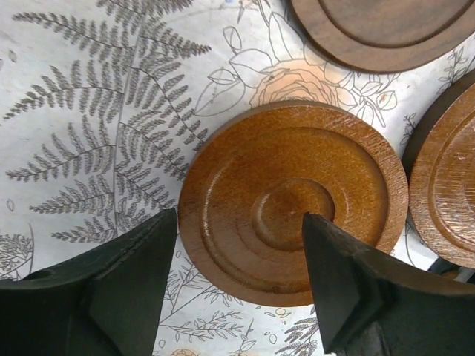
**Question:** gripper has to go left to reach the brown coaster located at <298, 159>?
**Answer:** Nope.

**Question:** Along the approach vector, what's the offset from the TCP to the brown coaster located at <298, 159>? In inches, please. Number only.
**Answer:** 0.7

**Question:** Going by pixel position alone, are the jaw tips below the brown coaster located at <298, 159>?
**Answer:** Yep.

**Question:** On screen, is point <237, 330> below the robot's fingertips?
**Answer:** Yep.

